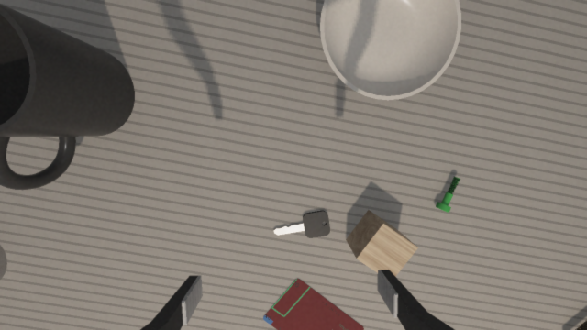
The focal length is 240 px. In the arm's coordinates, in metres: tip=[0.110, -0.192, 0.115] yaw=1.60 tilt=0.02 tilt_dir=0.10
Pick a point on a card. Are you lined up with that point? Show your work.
Card: at (307, 311)
Where the gripper would land: (288, 211)
Gap right in the image ≈ 0.016 m
Gap up in the image ≈ -0.100 m
Image right, in the arm's axes = (cos(yaw), sin(yaw)) = (cos(1.60), sin(1.60)) = (-0.029, 1.000)
Image up, in the arm's axes = (-sin(yaw), cos(yaw)) = (-1.000, -0.029)
Move = gap right × image right + gap up × image up = 0.016 × (-0.029, 1.000) + (-0.100) × (-1.000, -0.029) = (0.100, 0.019) m
New position = tip + move = (0.110, -0.192) + (0.100, 0.019) = (0.210, -0.173) m
Length of the move = √(0.100² + 0.019²) = 0.102 m
Lined up (within 0.02 m)? 0.102 ≥ 0.02, so no
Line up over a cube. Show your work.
Cube: at (380, 244)
Where the gripper would land: (288, 211)
Gap right in the image ≈ 0.071 m
Gap up in the image ≈ -0.017 m
Image right, in the arm's axes = (cos(yaw), sin(yaw)) = (cos(1.60), sin(1.60)) = (-0.029, 1.000)
Image up, in the arm's axes = (-sin(yaw), cos(yaw)) = (-1.000, -0.029)
Move = gap right × image right + gap up × image up = 0.071 × (-0.029, 1.000) + (-0.017) × (-1.000, -0.029) = (0.015, 0.071) m
New position = tip + move = (0.110, -0.192) + (0.015, 0.071) = (0.125, -0.121) m
Length of the move = √(0.015² + 0.071²) = 0.073 m
Lined up to begin with (within 0.02 m)? 0.073 ≥ 0.02, so no
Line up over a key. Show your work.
Key: at (309, 225)
Where the gripper would land: (288, 211)
Gap right in the image ≈ 0.019 m
Gap up in the image ≈ -0.013 m
Image right, in the arm's axes = (cos(yaw), sin(yaw)) = (cos(1.60), sin(1.60)) = (-0.029, 1.000)
Image up, in the arm's axes = (-sin(yaw), cos(yaw)) = (-1.000, -0.029)
Move = gap right × image right + gap up × image up = 0.019 × (-0.029, 1.000) + (-0.013) × (-1.000, -0.029) = (0.012, 0.019) m
New position = tip + move = (0.110, -0.192) + (0.012, 0.019) = (0.122, -0.173) m
Length of the move = √(0.012² + 0.019²) = 0.022 m
Lined up to begin with (within 0.02 m)? 0.022 ≥ 0.02, so no
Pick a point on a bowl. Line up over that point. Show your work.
Bowl: at (390, 43)
Where the gripper would land: (288, 211)
Gap right in the image ≈ 0.086 m
Gap up in the image ≈ 0.144 m
Image right, in the arm's axes = (cos(yaw), sin(yaw)) = (cos(1.60), sin(1.60)) = (-0.029, 1.000)
Image up, in the arm's axes = (-sin(yaw), cos(yaw)) = (-1.000, -0.029)
Move = gap right × image right + gap up × image up = 0.086 × (-0.029, 1.000) + 0.144 × (-1.000, -0.029) = (-0.146, 0.082) m
New position = tip + move = (0.110, -0.192) + (-0.146, 0.082) = (-0.036, -0.110) m
Length of the move = √((-0.146)² + 0.082²) = 0.167 m
Lined up to begin with (within 0.02 m)? 0.167 ≥ 0.02, so no
